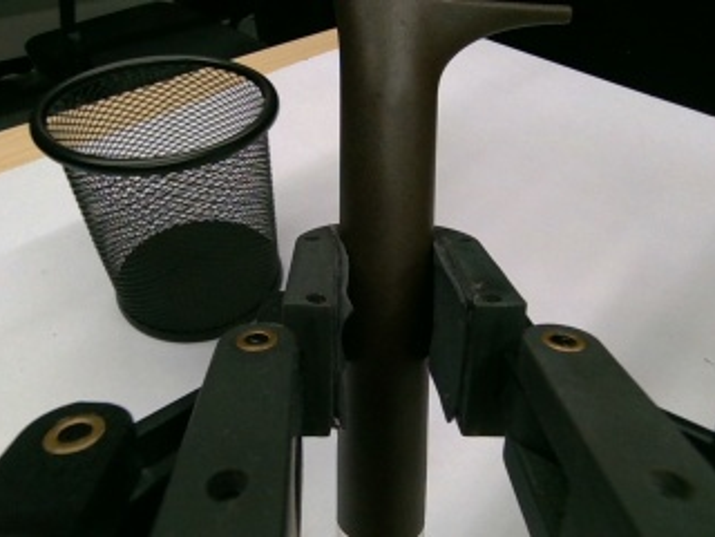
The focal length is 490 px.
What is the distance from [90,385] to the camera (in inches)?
8.09

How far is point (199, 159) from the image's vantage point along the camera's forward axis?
161 millimetres

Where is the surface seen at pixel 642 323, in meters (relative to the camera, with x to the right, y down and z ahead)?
(0.145, 0.028, 0.247)

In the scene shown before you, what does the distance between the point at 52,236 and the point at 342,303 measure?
255 mm

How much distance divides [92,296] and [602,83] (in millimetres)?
459

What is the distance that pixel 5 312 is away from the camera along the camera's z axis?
9.15 inches

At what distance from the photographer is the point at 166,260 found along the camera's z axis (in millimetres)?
191

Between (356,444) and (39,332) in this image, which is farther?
(39,332)

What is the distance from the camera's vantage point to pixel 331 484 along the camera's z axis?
0.599 feet

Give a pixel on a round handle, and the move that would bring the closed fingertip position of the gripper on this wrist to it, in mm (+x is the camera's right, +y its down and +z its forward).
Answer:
[385,168], offset (-4, -19, -27)

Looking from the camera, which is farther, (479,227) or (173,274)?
(479,227)

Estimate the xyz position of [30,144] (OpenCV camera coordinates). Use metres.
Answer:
(-0.255, -0.097, 0.373)

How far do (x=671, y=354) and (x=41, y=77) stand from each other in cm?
214.0

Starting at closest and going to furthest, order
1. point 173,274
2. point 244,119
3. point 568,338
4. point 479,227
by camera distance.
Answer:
point 568,338, point 173,274, point 244,119, point 479,227

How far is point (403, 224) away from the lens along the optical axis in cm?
9.0

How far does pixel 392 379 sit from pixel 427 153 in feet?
0.143

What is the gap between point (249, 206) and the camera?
19.4 cm

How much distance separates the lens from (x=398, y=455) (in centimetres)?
9.4
